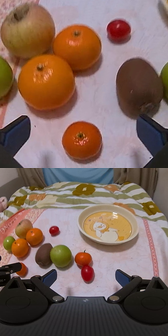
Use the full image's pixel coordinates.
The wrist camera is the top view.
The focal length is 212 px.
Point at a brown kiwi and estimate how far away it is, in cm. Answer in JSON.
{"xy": [139, 86], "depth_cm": 20.9}
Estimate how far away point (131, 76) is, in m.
0.220
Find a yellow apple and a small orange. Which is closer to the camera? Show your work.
Yellow apple: pixel (28, 30), depth ≈ 24.1 cm
Small orange: pixel (82, 140), depth ≈ 18.6 cm
Comparison: 18.6 < 24.1
Answer: small orange
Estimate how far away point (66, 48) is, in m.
0.244
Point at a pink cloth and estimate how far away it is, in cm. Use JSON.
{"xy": [88, 2], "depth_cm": 36.3}
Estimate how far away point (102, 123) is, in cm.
22.5
